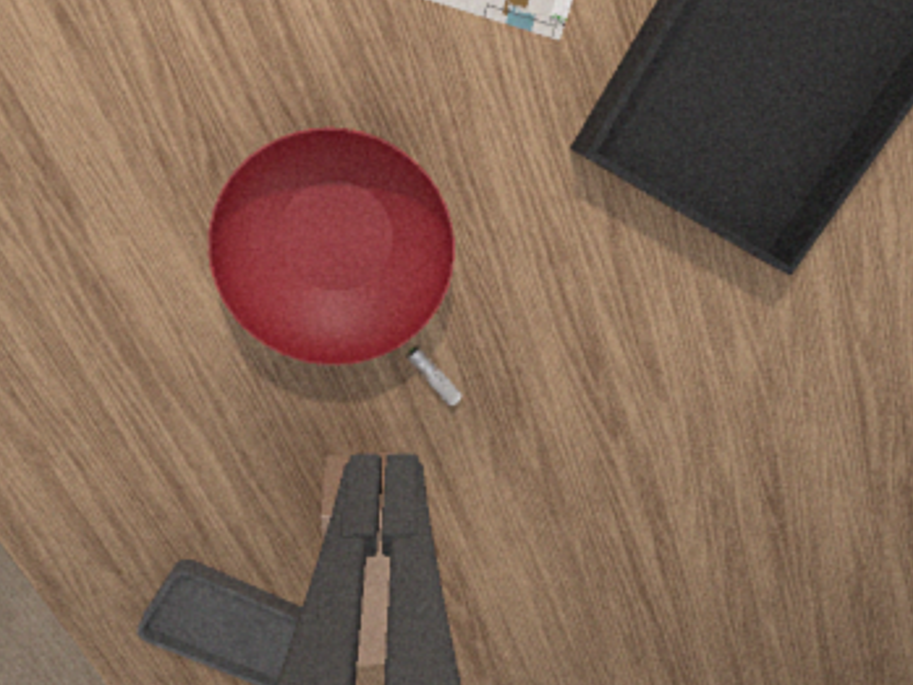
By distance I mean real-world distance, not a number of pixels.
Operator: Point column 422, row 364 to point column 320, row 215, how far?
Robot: 4.3 inches
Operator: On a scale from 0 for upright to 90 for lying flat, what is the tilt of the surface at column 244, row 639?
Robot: 90°
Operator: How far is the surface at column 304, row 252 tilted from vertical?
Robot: 90°
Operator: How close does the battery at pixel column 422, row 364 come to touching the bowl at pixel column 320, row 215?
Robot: 1.0 inches
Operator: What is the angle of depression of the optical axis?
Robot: 66°
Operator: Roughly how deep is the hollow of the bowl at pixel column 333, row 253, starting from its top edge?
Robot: 1.4 inches
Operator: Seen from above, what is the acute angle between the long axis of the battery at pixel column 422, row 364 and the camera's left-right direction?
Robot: 53°
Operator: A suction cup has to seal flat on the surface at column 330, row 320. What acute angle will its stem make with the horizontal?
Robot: 54°
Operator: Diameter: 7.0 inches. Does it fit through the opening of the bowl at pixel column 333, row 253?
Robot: No
